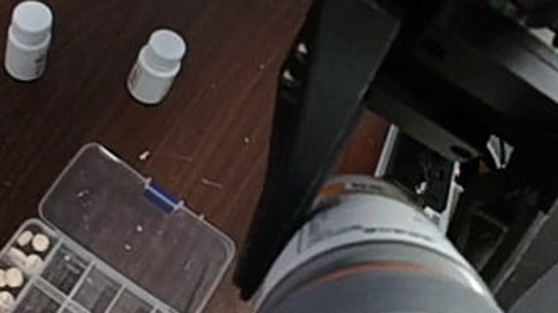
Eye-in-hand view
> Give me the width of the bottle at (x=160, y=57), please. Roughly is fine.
3 cm
